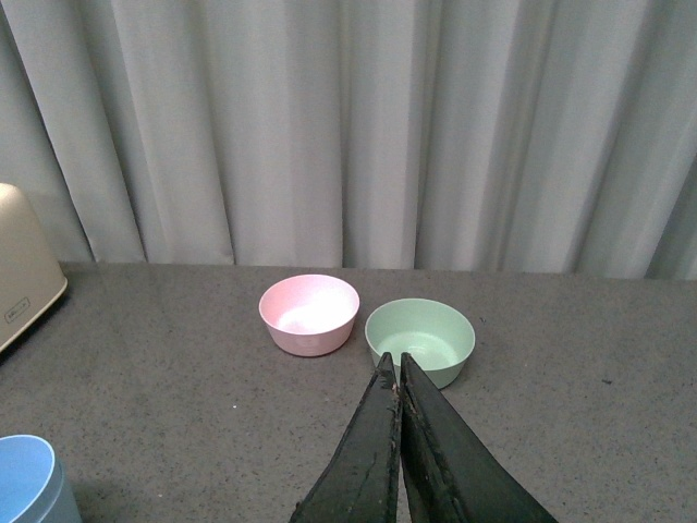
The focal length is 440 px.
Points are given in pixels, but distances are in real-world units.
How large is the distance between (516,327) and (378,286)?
0.644ft

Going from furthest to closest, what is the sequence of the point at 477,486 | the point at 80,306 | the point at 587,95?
the point at 80,306 > the point at 587,95 > the point at 477,486

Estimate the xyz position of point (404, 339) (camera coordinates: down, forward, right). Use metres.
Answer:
(0.087, 0.521, 0.066)

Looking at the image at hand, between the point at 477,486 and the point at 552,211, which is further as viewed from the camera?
the point at 552,211

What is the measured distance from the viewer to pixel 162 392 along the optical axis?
18.10 inches

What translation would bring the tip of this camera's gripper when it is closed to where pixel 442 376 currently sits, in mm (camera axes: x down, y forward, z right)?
(88, 335, 86)

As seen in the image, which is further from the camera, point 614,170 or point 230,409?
point 614,170

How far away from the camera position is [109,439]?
16.14 inches

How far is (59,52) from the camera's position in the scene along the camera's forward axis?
0.510m

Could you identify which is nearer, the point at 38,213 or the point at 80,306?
the point at 80,306

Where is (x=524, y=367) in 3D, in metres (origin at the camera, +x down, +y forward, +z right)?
(0.114, 0.489, 0.198)

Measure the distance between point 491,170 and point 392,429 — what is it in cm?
58.2

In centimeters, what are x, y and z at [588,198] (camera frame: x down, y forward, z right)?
(-9.6, 61.1, 33.9)

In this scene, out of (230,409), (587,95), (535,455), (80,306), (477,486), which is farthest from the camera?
(80,306)

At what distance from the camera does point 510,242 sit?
0.689 m

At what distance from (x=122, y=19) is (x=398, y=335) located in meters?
0.483

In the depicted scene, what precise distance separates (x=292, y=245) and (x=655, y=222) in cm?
53.2

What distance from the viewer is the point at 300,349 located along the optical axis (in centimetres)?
49.1

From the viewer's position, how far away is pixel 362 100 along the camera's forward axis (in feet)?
1.847

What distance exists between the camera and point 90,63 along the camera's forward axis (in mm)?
543

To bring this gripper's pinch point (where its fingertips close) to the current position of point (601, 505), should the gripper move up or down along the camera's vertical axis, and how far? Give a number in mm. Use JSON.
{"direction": "down", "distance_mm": 174}

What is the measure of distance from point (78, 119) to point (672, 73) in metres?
0.755

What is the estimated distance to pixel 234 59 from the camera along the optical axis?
530mm

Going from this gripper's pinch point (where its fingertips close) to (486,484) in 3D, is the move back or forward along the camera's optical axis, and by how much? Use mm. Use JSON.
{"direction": "back", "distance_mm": 37}

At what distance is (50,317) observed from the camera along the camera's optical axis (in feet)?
1.876

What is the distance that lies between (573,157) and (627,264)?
0.683ft

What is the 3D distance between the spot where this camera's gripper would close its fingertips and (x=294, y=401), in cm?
37.2
